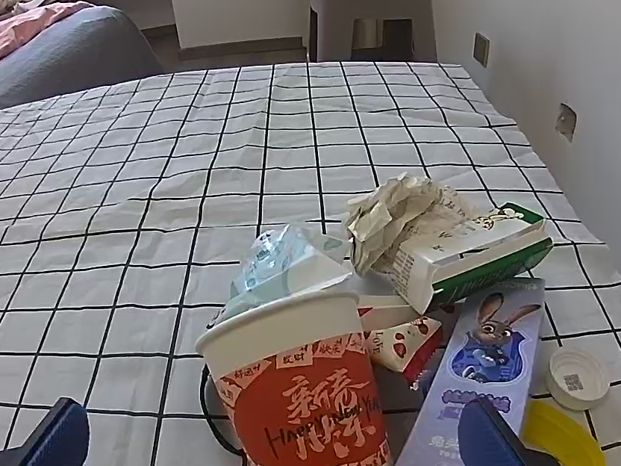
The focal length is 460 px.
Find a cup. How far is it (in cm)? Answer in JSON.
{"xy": [289, 365], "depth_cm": 16.0}
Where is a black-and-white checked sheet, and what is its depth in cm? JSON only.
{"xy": [69, 254], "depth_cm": 33.4}
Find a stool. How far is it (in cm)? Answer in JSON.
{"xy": [339, 4], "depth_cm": 90.4}
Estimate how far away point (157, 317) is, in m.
0.281
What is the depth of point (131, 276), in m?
0.308
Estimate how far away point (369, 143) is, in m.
0.410
